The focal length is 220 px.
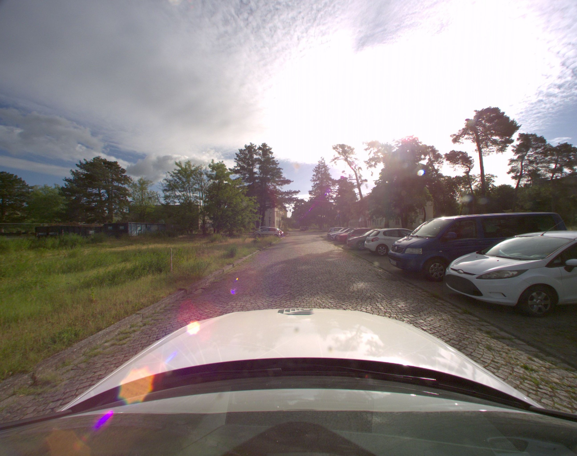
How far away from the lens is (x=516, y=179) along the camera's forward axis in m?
48.7

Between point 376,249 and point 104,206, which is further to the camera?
point 104,206

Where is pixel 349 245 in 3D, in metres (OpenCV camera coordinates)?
(3.96, 1.31, 14.93)

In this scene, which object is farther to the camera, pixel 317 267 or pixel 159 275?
pixel 317 267

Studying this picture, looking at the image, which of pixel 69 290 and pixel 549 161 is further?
pixel 549 161

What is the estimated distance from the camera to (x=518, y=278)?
395 centimetres

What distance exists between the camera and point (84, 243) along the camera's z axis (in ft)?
52.4

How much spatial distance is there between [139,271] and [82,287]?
1.13 m

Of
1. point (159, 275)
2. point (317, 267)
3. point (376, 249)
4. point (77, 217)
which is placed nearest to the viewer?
point (159, 275)

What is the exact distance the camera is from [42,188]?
58.0m

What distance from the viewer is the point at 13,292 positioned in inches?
182

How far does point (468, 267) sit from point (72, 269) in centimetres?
1125

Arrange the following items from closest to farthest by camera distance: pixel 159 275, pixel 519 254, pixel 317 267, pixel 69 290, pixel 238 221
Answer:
pixel 519 254, pixel 69 290, pixel 159 275, pixel 317 267, pixel 238 221

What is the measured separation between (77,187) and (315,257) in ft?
207

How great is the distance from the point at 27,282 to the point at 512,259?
10454 millimetres

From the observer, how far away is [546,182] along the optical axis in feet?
146

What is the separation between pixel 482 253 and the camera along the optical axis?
5153 mm

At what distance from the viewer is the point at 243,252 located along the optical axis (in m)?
11.7

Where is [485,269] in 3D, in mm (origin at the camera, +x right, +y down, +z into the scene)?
(3833, 831, 4279)

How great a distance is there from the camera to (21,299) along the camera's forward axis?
13.6 feet

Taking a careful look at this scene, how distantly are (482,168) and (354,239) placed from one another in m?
28.1

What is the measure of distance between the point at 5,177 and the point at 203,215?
71035 millimetres

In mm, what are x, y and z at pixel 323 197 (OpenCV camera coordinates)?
(9676, -8987, 67732)
